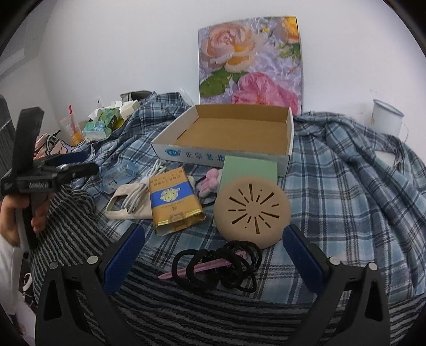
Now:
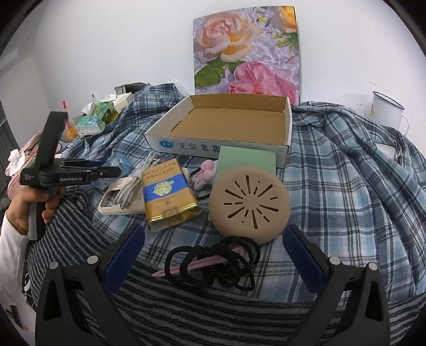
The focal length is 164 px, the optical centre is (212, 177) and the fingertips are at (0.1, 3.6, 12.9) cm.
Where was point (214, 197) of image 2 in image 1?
[218, 204]
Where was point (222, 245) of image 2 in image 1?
[226, 249]
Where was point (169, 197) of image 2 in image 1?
[175, 203]
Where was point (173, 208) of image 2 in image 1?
[179, 214]
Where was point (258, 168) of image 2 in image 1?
[261, 177]
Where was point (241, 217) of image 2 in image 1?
[244, 223]
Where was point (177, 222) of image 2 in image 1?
[183, 227]
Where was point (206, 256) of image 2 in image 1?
[211, 259]
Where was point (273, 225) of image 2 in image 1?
[274, 230]
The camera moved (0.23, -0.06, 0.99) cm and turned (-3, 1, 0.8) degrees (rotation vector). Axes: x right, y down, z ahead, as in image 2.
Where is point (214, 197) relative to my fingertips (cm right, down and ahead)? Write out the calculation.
Same point in image 1: (218, 204)
Lens distortion: small
With the camera's turn undone = (218, 204) rotated by (3, -1, -0.8) degrees = (215, 195)
Disparity in y = 195 − 197 = -2 px, too small to triangulate
Depth by eye ≈ 15.8 cm
Right of the camera = (x − centre x) × depth ÷ focal length = (214 − 212) × 15.8 ÷ 164 = 0.2 cm
Down from the camera = (y − centre y) × depth ÷ focal length = (197 − 177) × 15.8 ÷ 164 = 1.9 cm
Offset = (right, down, depth) − fingertips = (0.2, 1.9, 15.8) − (0.1, 3.6, 12.9) = (0.1, -1.7, 2.9) cm
Would the fingertips close on that exact spot? no
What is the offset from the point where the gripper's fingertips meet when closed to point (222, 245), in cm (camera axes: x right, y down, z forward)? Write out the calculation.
Same point in image 1: (226, 249)
Lens distortion: small
With the camera's turn undone = (226, 249) rotated by (3, -1, -0.8) degrees = (224, 239)
Disparity in y = 239 − 245 = -6 px, too small to triangulate
Depth by eye ≈ 12.4 cm
Right of the camera ≈ 0.8 cm
Down from the camera ≈ 5.4 cm
Offset = (right, down, depth) − fingertips = (0.8, 5.4, 12.4) − (0.1, 3.6, 12.9) = (0.7, 1.8, -0.5) cm
Would the fingertips close on that exact spot? maybe
